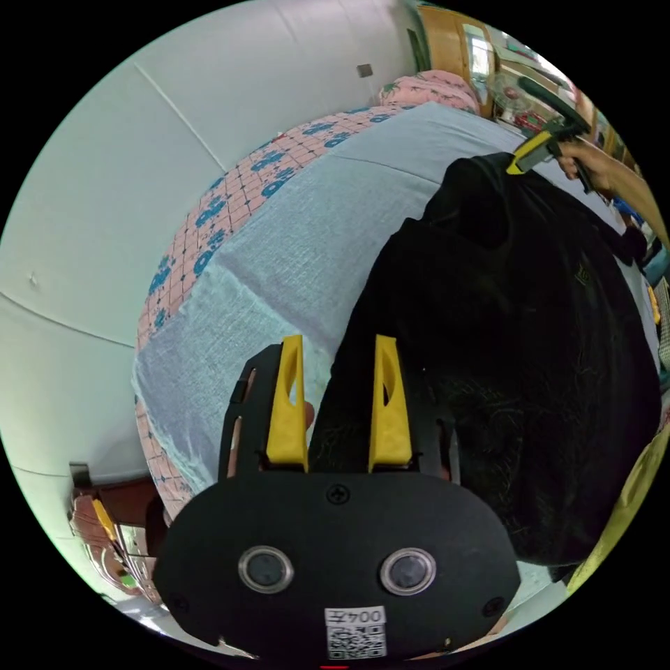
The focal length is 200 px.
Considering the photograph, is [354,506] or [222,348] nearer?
[354,506]

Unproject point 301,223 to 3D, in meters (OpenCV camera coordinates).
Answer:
(-0.063, -0.196, 0.293)

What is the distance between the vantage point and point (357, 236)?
0.26m

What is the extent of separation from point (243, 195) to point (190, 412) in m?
0.50

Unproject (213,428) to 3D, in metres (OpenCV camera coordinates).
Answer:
(-0.178, 0.123, 0.231)

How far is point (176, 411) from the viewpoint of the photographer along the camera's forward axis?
0.25 metres

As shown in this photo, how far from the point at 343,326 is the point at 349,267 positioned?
0.267ft

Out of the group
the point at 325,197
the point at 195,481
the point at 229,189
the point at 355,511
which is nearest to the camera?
the point at 355,511

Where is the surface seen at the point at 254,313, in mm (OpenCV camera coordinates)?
(-119, -40, 262)

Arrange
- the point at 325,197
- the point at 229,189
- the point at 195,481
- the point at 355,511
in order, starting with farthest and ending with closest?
the point at 229,189 > the point at 325,197 > the point at 195,481 > the point at 355,511

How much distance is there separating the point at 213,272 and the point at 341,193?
272mm

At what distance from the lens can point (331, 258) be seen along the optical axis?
0.26 m

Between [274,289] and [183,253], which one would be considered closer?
[274,289]

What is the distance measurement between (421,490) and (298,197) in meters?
0.43

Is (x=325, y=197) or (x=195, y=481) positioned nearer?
(x=195, y=481)

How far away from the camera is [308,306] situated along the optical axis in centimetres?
24.6

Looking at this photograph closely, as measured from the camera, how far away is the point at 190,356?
0.903 ft

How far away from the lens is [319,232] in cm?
27.7

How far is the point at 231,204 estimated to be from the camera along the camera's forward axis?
390mm

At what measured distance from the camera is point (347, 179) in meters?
0.30

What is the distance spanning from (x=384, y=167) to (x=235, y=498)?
0.48m

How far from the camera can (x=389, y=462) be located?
61 millimetres

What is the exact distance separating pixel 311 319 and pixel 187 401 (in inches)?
9.46
